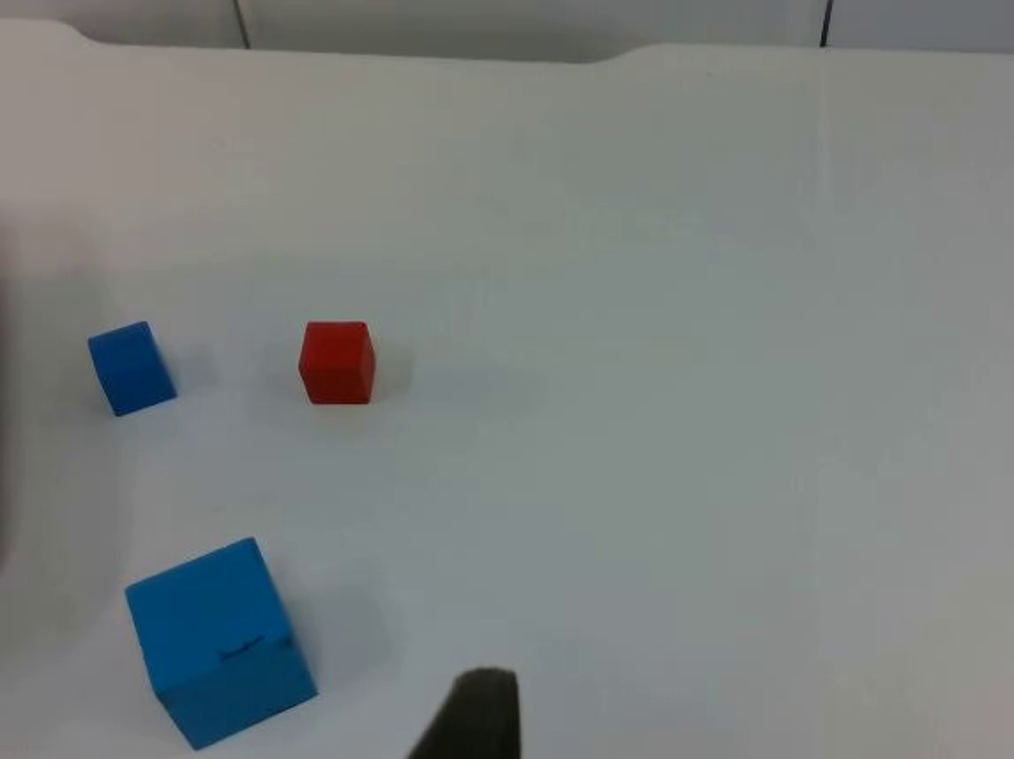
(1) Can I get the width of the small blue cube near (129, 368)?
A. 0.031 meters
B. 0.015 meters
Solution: A
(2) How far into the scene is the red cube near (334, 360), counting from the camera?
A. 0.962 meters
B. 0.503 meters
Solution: B
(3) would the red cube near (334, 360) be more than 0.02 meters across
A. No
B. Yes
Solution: B
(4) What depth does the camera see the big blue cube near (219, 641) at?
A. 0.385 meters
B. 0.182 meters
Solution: A
